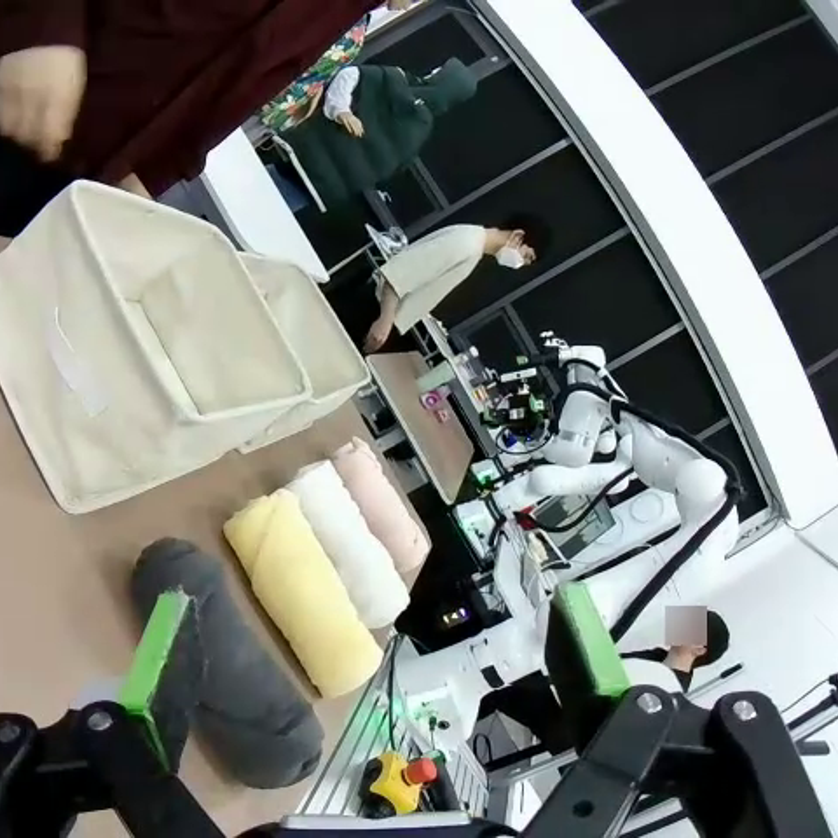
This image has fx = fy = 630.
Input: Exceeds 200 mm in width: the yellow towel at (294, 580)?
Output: no
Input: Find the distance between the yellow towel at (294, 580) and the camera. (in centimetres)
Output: ~60.1 cm
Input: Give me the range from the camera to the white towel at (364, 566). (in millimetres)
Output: ~738 mm
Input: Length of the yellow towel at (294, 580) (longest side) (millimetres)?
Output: ~210 mm
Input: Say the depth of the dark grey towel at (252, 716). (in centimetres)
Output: ~43.6 cm
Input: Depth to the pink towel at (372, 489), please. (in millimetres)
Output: ~937 mm
